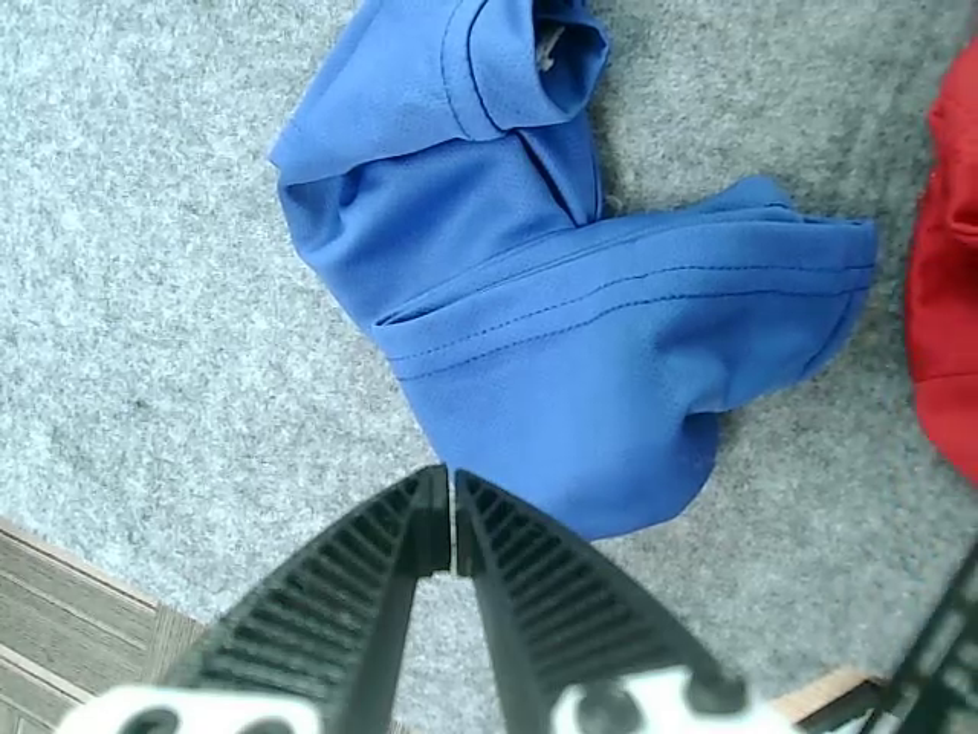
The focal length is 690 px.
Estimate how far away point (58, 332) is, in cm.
28.7
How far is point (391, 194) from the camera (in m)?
0.201
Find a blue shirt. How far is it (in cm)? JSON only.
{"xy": [581, 338], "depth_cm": 18.3}
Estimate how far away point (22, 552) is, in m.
1.193
